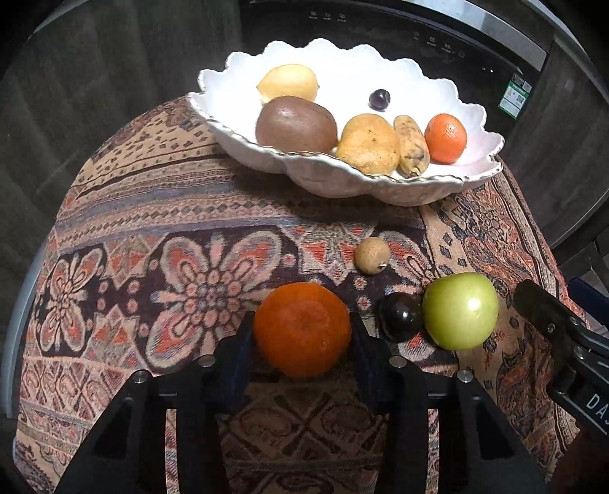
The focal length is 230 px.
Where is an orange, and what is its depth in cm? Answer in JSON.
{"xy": [301, 325], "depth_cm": 9.2}
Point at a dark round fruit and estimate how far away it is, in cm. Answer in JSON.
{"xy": [398, 311], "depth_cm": 11.4}
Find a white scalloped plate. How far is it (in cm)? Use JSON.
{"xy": [229, 103], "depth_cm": 17.4}
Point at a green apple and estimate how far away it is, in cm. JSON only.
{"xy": [459, 304], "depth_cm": 9.6}
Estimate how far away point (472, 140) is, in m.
0.16
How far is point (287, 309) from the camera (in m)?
0.10
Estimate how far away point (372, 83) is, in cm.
23.0
